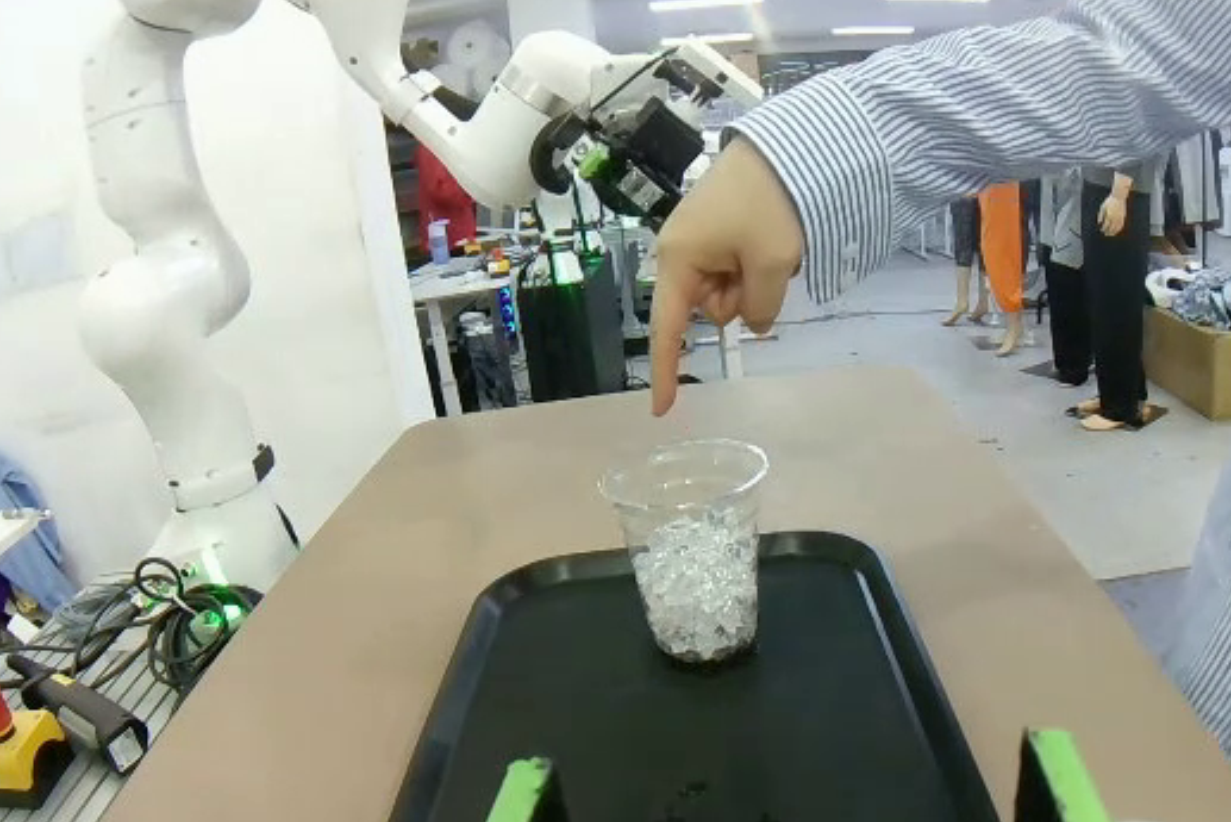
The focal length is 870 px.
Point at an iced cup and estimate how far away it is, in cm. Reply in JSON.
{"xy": [667, 530], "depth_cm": 42.1}
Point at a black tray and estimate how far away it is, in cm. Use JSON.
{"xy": [801, 773], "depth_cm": 37.1}
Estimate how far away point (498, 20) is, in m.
5.426
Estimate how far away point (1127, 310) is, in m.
3.070
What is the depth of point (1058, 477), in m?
2.849
